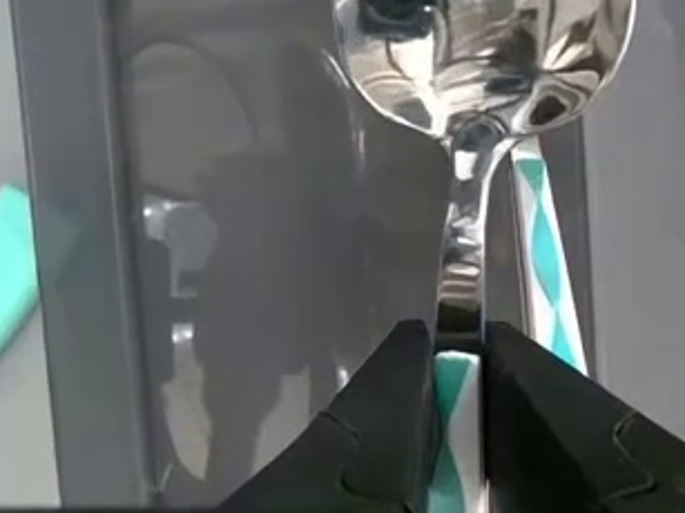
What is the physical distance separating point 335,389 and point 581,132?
95 mm

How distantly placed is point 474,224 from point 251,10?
0.104 metres

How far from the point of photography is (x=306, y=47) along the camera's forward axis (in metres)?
0.183

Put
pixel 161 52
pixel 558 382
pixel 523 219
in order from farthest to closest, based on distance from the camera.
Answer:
pixel 161 52 → pixel 523 219 → pixel 558 382

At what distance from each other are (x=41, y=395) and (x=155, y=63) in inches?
3.36

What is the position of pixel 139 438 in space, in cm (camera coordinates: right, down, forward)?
(-5.0, 4.5, 18.5)

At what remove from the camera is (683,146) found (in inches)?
7.63

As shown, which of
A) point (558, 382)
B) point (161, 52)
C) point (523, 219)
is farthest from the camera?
point (161, 52)

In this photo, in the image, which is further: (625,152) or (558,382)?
(625,152)

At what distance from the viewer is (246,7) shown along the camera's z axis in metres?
0.181

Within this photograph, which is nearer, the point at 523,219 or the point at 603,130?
the point at 523,219

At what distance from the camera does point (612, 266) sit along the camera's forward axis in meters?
0.196

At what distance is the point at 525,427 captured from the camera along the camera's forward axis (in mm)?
85

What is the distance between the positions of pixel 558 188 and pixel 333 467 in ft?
0.477

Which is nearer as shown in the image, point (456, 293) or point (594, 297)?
point (456, 293)

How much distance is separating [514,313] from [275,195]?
0.067 metres

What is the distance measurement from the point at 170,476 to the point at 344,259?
6.9 cm

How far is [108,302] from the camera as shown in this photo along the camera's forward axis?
18.2 centimetres

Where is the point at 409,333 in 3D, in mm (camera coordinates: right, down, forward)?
(9, 11, 101)

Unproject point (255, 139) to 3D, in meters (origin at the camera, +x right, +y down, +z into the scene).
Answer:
(-0.021, -0.030, 0.184)

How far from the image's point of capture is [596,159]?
0.192 metres

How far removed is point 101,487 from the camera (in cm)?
18.5

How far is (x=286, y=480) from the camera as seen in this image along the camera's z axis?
0.206 feet
